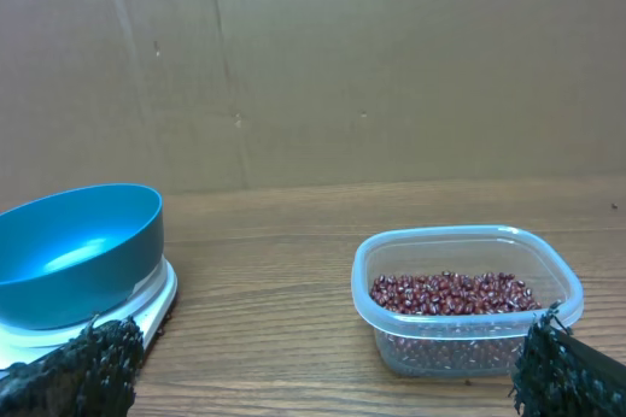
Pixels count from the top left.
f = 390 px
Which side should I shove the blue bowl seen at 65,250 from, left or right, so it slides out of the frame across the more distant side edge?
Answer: left
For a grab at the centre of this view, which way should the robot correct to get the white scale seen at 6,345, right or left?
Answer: left
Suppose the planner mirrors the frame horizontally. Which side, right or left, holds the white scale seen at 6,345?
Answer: right
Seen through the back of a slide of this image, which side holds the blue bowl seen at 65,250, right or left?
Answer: right
